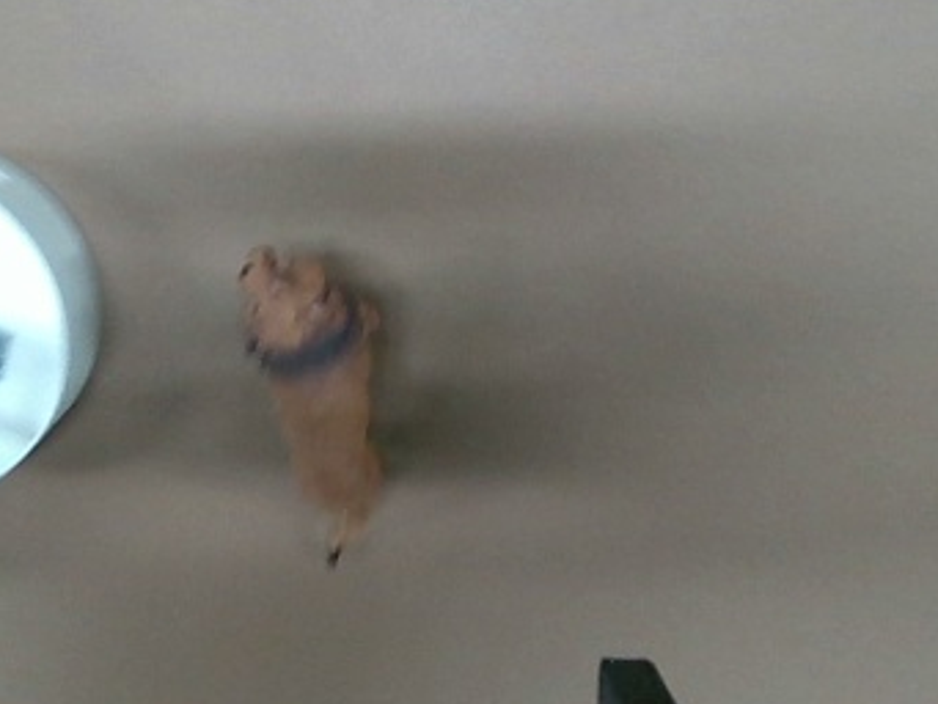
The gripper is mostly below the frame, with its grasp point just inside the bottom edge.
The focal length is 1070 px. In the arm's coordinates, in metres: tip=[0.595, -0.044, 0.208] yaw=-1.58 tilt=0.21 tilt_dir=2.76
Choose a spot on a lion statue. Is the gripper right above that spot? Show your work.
Lion statue: pixel (314, 391)
Spot straight below the gripper: (359, 346)
Error right in the image ~ -0.013 m
Error up in the image ~ -0.012 m
Image right, in the arm's axes = (cos(yaw), sin(yaw)) = (cos(-1.58), sin(-1.58)) = (-0.009, -1.000)
Image up, in the arm's axes = (-sin(yaw), cos(yaw)) = (1.000, -0.009)
Move = error right * image right + error up * image up = -0.013 * (-0.009, -1.000) + (-0.012) * (1.000, -0.009) = (-0.012, 0.013) m
Goal = tip + move = (0.595, -0.044) + (-0.012, 0.013) = (0.583, -0.031) m
Length of the move = sqrt((-0.012)**2 + 0.013**2) = 0.018 m
Lined up (within 0.02 m)? 0.018 < 0.02, so yes
